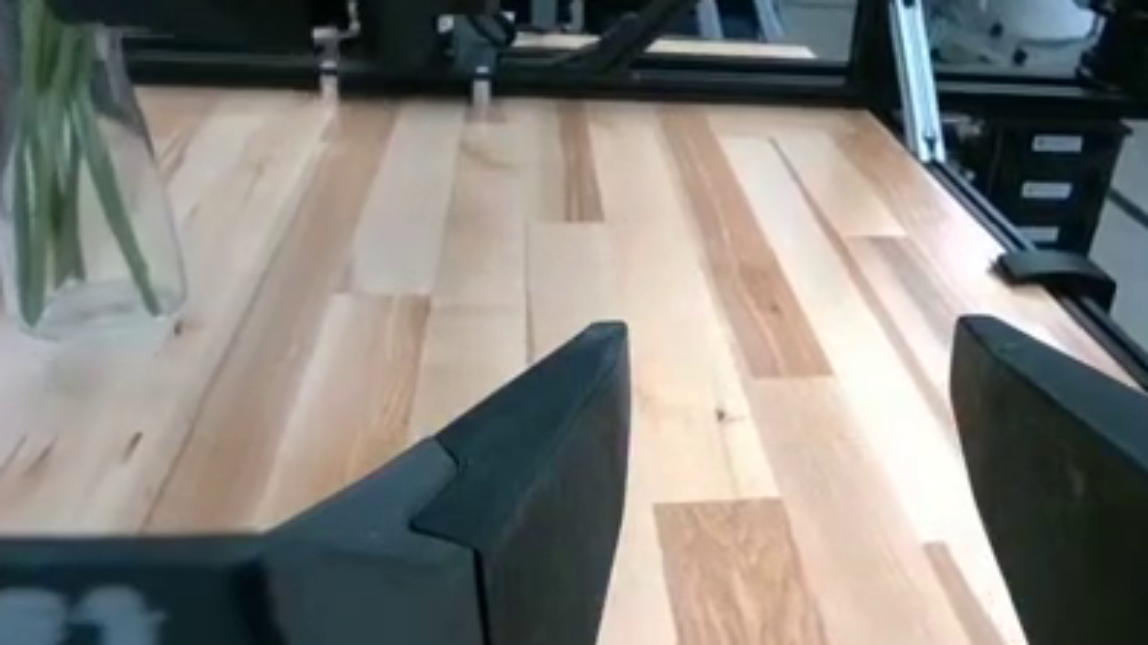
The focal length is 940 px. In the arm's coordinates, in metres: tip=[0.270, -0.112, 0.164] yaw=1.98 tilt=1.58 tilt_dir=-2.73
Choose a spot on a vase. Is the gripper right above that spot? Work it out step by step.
Vase: at (117, 245)
Where the gripper would land: below the picture
Offset right in the picture ≈ -0.236 m
Offset up in the picture ≈ 0.247 m
Picture right, in the arm's axes = (cos(yaw), sin(yaw)) = (cos(1.98), sin(1.98)) = (-0.398, 0.917)
Picture up, in the arm's axes = (-sin(yaw), cos(yaw)) = (-0.917, -0.398)
Move = offset right · picture right + offset up · picture up = -0.236 · (-0.398, 0.917) + 0.247 · (-0.917, -0.398) = (-0.133, -0.315) m
Goal = tip + move = (0.270, -0.112) + (-0.133, -0.315) = (0.137, -0.427) m
Distance to move = √((-0.133)² + (-0.315)²) = 0.342 m
Lined up (within 0.02 m)? 0.342 ≥ 0.02, so no
